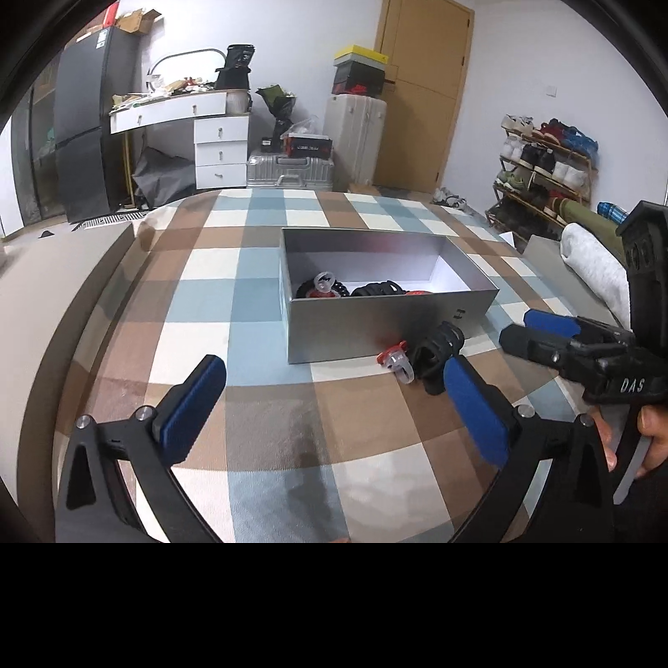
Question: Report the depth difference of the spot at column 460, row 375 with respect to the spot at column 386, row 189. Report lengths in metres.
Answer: -2.028 meters

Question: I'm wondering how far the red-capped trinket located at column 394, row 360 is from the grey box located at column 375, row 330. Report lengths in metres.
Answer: 0.030 meters

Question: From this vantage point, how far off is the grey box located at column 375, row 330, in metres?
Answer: 0.181 meters

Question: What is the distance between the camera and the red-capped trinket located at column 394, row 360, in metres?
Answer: 0.186 meters

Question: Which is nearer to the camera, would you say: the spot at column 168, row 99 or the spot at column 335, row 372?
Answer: the spot at column 335, row 372

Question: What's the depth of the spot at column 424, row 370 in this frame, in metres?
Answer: 0.176 meters

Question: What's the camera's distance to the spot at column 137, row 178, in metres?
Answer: 1.226 meters

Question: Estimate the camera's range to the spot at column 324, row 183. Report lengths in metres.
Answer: 1.351 meters

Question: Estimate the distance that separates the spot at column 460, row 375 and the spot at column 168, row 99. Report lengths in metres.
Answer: 1.734 meters

